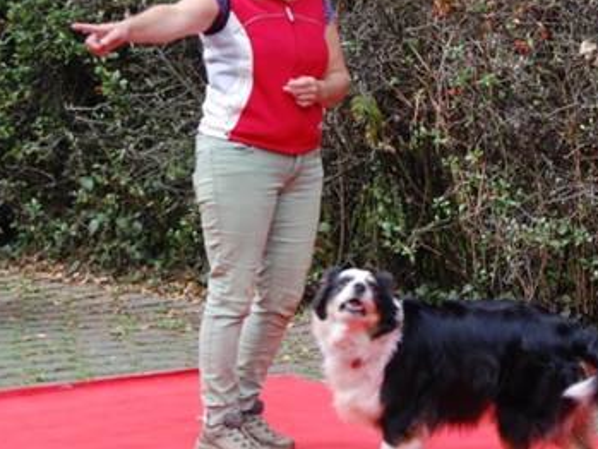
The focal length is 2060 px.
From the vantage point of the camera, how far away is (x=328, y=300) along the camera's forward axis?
23.5 feet

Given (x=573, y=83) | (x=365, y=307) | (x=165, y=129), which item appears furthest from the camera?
(x=165, y=129)

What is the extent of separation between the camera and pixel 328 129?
438 inches

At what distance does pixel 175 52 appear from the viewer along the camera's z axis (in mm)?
12206

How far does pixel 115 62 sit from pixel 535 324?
19.1 feet

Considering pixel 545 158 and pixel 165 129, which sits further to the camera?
pixel 165 129

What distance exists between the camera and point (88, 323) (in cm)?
1128

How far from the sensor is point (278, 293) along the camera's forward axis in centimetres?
798

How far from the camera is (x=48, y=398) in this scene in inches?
360

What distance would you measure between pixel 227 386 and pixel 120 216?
4.81m

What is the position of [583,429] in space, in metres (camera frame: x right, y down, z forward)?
(0.98, 0.70, 7.07)

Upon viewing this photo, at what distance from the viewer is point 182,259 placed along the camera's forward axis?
12442mm

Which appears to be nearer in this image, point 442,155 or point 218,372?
point 218,372

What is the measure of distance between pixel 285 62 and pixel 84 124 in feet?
17.5

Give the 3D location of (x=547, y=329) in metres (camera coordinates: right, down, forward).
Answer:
(0.85, 0.36, 7.08)

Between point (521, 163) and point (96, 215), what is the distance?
11.3 feet

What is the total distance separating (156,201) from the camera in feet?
40.5

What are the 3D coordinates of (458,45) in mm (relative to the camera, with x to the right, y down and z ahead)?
(797, -895, 10322)

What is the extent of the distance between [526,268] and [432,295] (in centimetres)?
89

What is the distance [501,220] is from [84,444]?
292cm

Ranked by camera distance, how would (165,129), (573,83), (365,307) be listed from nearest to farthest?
(365,307) < (573,83) < (165,129)

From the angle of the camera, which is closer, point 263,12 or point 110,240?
point 263,12

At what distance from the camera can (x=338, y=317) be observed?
278 inches
